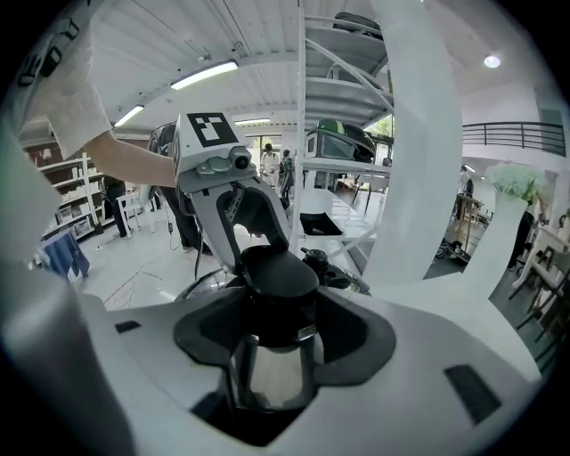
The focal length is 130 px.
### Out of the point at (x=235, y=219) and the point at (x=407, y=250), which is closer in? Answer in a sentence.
Looking at the point at (x=235, y=219) and the point at (x=407, y=250), what sits nearer the lens is the point at (x=235, y=219).

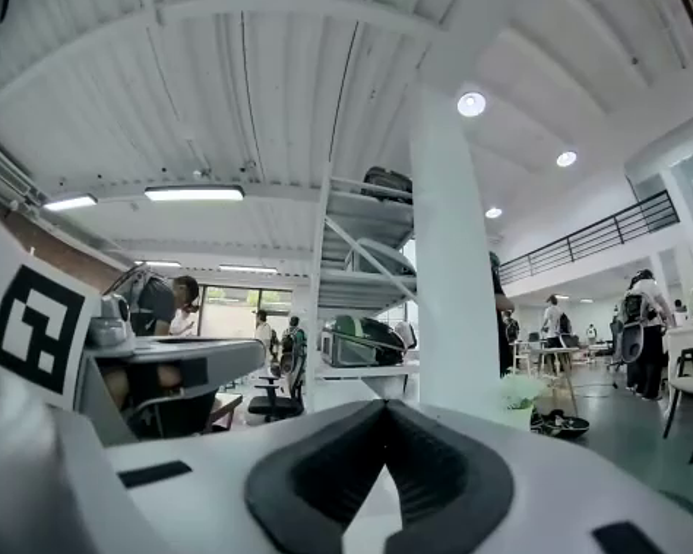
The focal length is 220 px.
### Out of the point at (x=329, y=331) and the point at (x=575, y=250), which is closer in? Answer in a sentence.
Looking at the point at (x=329, y=331) and the point at (x=575, y=250), what sits nearer the lens is the point at (x=329, y=331).

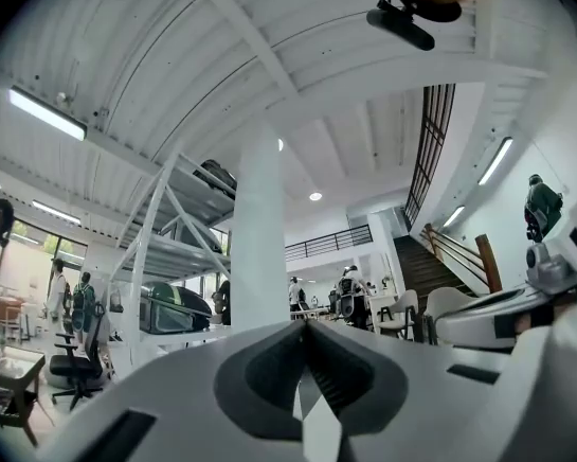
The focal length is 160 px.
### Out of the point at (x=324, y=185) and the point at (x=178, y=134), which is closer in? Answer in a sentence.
Looking at the point at (x=324, y=185) and the point at (x=178, y=134), what sits nearer the lens is the point at (x=178, y=134).

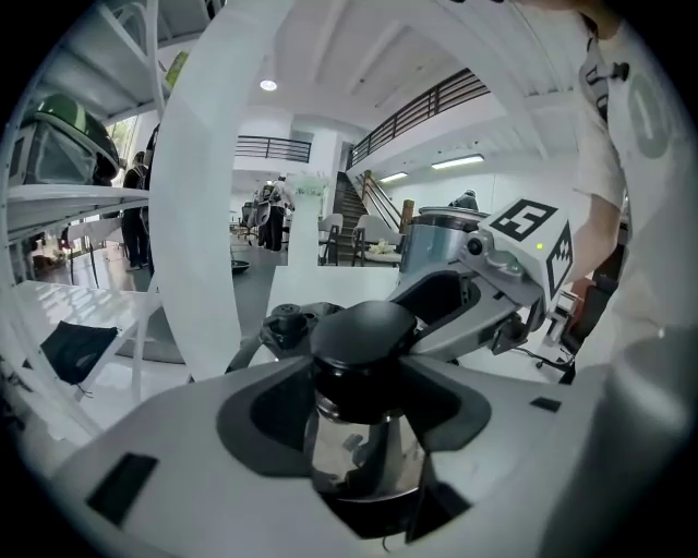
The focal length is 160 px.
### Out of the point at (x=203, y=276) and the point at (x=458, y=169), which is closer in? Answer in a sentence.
Looking at the point at (x=203, y=276) and the point at (x=458, y=169), what sits nearer the lens is the point at (x=203, y=276).

